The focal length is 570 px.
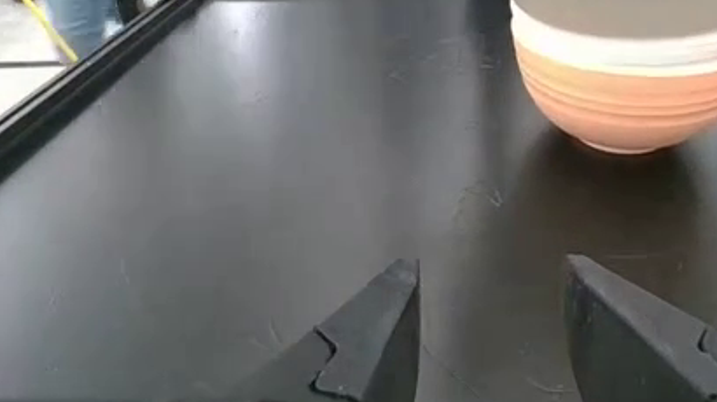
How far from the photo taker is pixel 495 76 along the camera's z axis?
452mm

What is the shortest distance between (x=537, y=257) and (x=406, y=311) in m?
0.223

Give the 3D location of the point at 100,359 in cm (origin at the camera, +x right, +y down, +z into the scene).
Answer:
(-12.1, 7.5, 29.0)

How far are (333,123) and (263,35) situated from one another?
0.210 m

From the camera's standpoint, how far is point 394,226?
327 millimetres

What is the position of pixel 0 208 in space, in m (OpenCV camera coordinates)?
(-0.232, 0.005, 0.407)

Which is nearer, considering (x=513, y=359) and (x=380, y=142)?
(x=513, y=359)

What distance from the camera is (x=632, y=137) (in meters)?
0.286

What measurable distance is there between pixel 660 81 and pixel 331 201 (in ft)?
0.652

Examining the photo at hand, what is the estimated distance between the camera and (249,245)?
33.6cm

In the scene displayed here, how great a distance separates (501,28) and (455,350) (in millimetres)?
373

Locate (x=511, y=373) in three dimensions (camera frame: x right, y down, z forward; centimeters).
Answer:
(6.6, 7.4, 23.9)

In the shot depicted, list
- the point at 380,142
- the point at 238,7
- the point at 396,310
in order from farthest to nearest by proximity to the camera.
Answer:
the point at 238,7 → the point at 380,142 → the point at 396,310

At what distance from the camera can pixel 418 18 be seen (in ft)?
1.893

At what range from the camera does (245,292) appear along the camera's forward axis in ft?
1.005

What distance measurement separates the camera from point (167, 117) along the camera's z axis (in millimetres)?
478

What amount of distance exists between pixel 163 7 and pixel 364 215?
1.483 ft

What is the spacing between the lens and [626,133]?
11.16 inches

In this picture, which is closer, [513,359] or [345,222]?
[513,359]

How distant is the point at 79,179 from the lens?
0.421 m

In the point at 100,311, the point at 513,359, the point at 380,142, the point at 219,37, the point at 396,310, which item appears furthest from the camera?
the point at 219,37

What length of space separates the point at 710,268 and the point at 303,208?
0.755 feet

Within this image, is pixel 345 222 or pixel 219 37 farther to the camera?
pixel 219 37
